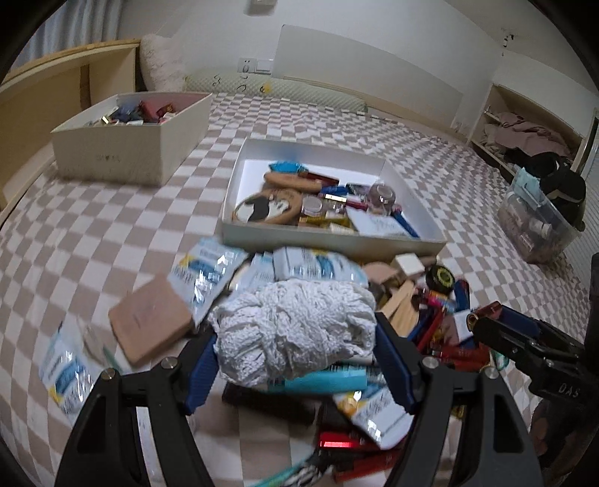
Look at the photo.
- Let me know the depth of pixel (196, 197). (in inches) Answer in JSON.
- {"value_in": 13.0}
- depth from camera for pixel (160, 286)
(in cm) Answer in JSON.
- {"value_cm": 19.0}
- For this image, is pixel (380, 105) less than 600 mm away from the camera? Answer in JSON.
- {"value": false}
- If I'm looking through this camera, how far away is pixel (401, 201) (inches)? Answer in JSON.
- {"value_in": 16.2}
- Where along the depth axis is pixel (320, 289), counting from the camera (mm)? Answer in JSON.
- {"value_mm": 107}
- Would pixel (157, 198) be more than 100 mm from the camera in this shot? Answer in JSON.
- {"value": true}
